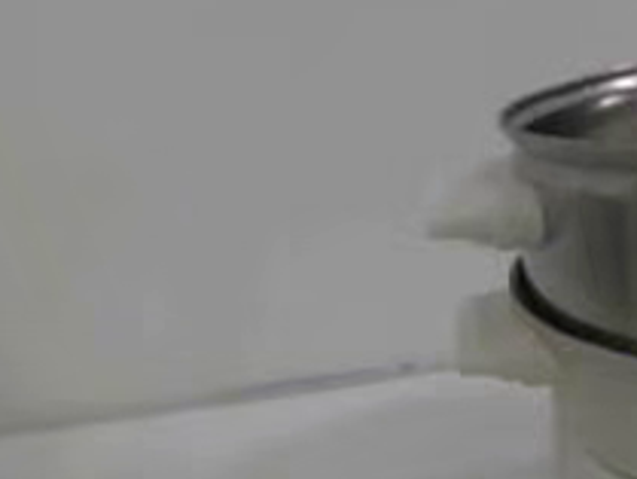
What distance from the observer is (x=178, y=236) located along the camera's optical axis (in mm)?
734

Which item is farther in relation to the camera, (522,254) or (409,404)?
(409,404)

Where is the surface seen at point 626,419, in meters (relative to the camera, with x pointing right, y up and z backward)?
(0.111, -0.064, -0.349)

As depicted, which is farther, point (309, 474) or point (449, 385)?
point (449, 385)

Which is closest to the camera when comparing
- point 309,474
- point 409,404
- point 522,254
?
point 522,254

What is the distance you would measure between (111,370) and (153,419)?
0.171 feet

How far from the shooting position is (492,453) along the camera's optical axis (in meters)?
0.60

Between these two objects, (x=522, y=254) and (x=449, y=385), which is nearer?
(x=522, y=254)

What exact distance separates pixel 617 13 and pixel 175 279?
1.195 feet

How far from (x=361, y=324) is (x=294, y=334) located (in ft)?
0.17

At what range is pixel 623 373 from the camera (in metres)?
0.34

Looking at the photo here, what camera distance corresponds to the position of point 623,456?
359mm

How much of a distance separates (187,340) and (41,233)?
0.13 meters

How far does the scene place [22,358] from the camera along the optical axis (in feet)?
2.51

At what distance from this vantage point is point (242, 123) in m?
0.71

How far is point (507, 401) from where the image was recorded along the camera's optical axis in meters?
0.67

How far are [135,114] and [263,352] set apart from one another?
195 mm

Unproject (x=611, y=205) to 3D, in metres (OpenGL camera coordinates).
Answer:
(0.097, 0.011, -0.326)

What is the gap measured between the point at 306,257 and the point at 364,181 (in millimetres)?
70

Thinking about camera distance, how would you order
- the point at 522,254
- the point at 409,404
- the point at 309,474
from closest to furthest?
1. the point at 522,254
2. the point at 309,474
3. the point at 409,404

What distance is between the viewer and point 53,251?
2.435ft

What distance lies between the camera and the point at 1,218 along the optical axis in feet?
2.42

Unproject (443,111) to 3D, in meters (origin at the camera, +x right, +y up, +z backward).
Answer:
(0.088, 0.089, -0.702)
